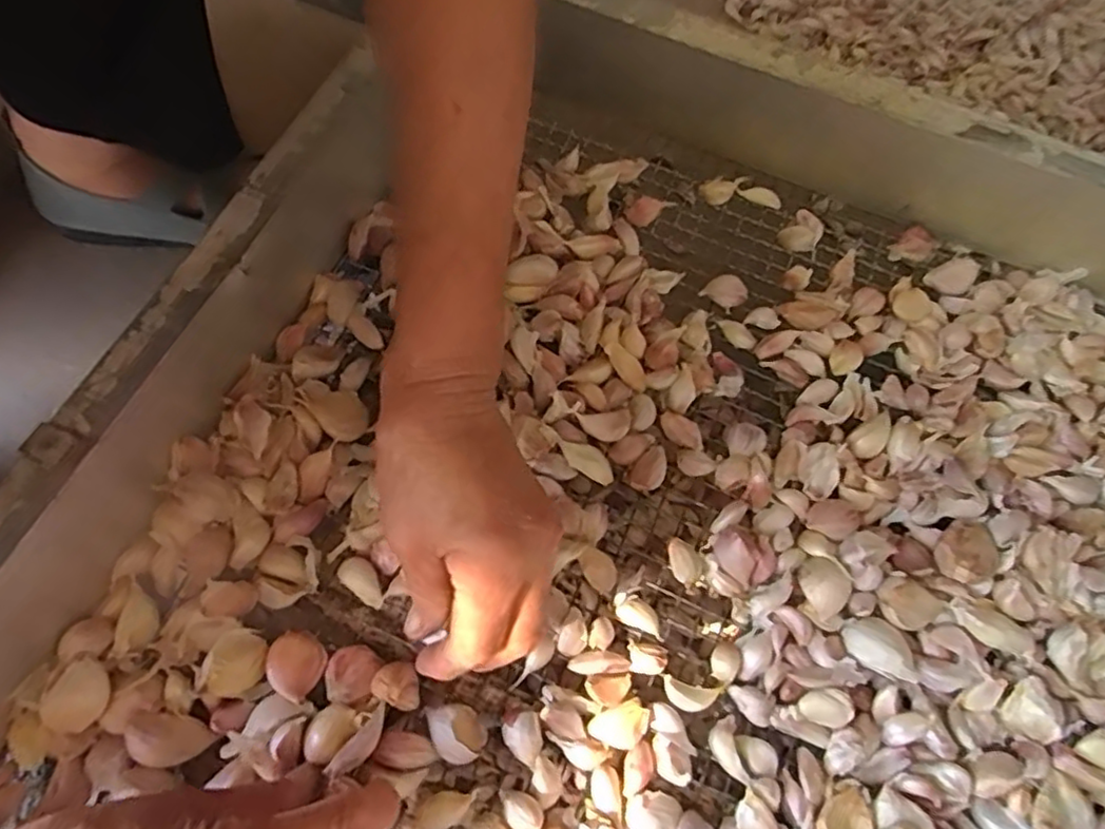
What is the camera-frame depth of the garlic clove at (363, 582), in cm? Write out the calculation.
Edge pixels: (340, 564), (383, 602)
True span parallel to the image plane ≈ 2.9 cm
Span in pixels = sqrt((383 - 340)^2 + (602 - 564)^2) = 57 px
Focal length ≈ 680 px
Distance = focal length * true span / span in pixels = 680 * 2.9 / 57 = 34.6 cm
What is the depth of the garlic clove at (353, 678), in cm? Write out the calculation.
Edge pixels: (353, 645), (353, 704)
True span parallel to the image plane ≈ 2.8 cm
Span in pixels = 704 - 645 = 59 px
Distance = focal length * true span / span in pixels = 680 * 2.8 / 59 = 32.3 cm
